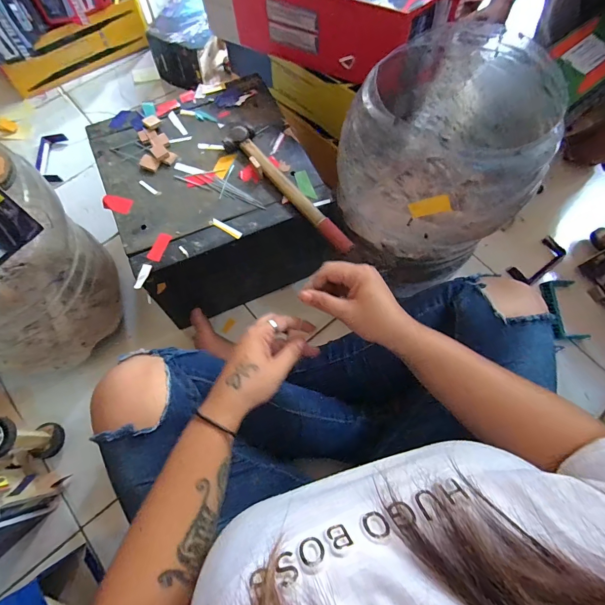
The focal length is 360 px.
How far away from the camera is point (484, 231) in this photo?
431 millimetres

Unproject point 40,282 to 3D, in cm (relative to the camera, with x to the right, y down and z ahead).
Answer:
(-31.9, -2.4, 41.7)

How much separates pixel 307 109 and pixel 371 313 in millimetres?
456

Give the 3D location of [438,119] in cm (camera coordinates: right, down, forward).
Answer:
(20.3, -27.5, 55.8)

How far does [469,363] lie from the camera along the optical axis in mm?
354

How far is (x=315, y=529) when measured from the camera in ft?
0.74

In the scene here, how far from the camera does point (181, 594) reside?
271 millimetres

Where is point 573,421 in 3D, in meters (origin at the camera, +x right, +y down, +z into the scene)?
(0.241, 0.107, 0.335)

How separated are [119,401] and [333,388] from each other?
0.28 meters

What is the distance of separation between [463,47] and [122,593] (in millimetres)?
676

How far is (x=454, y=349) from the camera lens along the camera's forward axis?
357 mm

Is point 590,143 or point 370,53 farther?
point 590,143

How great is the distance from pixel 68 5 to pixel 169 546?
0.96 metres

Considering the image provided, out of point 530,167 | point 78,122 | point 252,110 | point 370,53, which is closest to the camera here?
point 530,167

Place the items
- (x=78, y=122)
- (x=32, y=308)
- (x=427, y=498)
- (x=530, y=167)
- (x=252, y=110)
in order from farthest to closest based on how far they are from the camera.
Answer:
(x=78, y=122)
(x=252, y=110)
(x=32, y=308)
(x=530, y=167)
(x=427, y=498)

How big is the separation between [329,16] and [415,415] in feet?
1.75

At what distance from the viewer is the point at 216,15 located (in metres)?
0.55

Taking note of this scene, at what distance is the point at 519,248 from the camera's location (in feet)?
2.35

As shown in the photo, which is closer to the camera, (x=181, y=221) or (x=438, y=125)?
(x=181, y=221)

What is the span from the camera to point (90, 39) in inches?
30.89

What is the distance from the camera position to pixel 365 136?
1.341 ft

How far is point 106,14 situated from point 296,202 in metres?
0.69

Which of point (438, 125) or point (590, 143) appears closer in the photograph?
point (438, 125)
